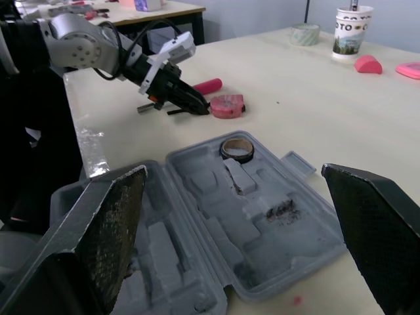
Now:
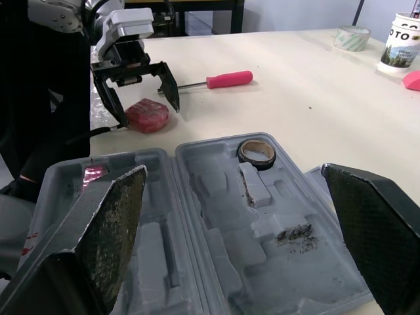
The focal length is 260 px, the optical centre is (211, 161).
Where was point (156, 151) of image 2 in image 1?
[148, 162]
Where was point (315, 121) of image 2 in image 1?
[284, 113]
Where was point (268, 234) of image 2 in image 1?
[258, 214]
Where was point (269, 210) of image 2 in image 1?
[256, 195]
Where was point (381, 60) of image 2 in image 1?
[333, 51]
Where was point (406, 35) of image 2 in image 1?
[349, 26]
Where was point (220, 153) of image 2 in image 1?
[205, 155]
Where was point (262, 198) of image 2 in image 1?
[248, 186]
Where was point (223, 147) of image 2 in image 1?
[207, 150]
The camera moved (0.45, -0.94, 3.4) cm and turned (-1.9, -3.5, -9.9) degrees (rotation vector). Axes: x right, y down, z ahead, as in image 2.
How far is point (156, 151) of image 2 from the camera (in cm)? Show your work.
Same point in image 1: (148, 162)
Lens distortion: small
Corrected for the turn = (148, 162) rotated by (1.9, 3.5, 9.9) degrees = (166, 144)
Disparity in x = 166 - 156 = 10 px
Pixels from centre = 166 - 211 = -45 px
Depth = (focal length × move right - pixels from centre × move ahead) / disparity = (260 × 0.45 - (-45) × 3.4) / 10 = (117 - (-153)) / 10 = 270 / 10 = 27.0 cm
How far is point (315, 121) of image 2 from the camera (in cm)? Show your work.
Same point in image 1: (284, 113)
Lens distortion: small
Corrected for the turn = (284, 113) rotated by (1.9, 3.5, 9.9) degrees = (310, 118)
Disparity in x = 310 - 315 = -5 px, too small to triangulate
Estimated depth ≈ 38.4 cm
